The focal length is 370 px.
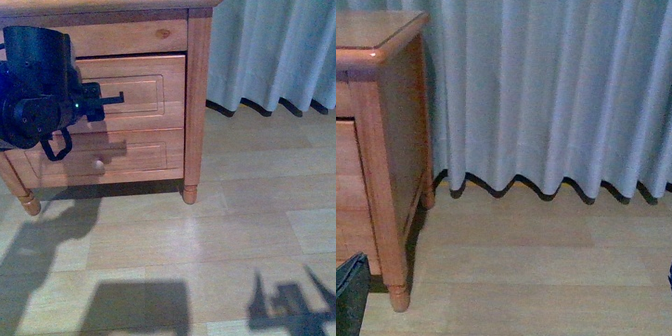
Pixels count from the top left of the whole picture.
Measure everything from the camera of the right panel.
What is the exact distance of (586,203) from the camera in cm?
110.1

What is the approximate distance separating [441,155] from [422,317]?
18.40 inches

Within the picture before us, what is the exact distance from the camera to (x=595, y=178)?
1044 mm

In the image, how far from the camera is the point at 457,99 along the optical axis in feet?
3.053

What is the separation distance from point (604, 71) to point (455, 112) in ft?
1.253

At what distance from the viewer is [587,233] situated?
978 millimetres

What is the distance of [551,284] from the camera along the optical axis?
0.809 meters

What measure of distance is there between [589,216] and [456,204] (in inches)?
14.93

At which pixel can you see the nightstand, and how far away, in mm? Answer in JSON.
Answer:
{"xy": [390, 124], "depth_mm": 557}

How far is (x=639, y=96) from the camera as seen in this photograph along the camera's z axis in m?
0.963

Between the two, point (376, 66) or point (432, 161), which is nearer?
point (376, 66)

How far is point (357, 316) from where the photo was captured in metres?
0.090

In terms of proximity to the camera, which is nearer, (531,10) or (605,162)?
(531,10)

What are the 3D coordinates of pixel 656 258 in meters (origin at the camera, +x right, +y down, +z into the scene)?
(0.369, 0.220, 0.900)

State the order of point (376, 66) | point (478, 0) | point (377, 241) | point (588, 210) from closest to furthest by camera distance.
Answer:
point (376, 66) → point (377, 241) → point (478, 0) → point (588, 210)

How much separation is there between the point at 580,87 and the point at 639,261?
0.448 meters

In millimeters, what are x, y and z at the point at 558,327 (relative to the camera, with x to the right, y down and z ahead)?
(105, 310, 710)

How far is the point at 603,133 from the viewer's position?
967 mm
